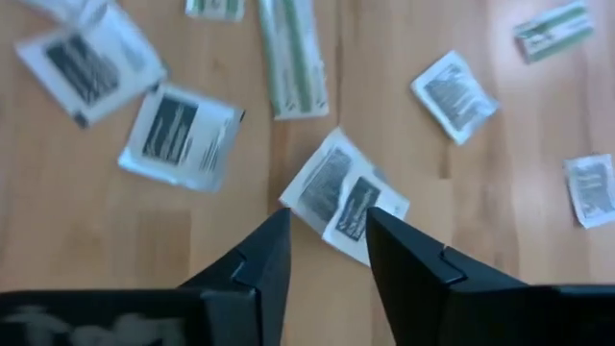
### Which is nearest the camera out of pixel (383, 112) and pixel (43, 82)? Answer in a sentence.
Of the two, pixel (383, 112) and pixel (43, 82), the one nearest the camera is pixel (43, 82).

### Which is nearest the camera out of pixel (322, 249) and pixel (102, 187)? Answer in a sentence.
Of the two, pixel (322, 249) and pixel (102, 187), the one nearest the camera is pixel (102, 187).

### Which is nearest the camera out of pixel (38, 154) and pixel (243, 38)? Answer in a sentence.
Of the two, pixel (38, 154) and pixel (243, 38), the one nearest the camera is pixel (38, 154).

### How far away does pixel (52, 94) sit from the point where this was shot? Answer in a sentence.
From the lens, pixel (52, 94) is about 17cm away.

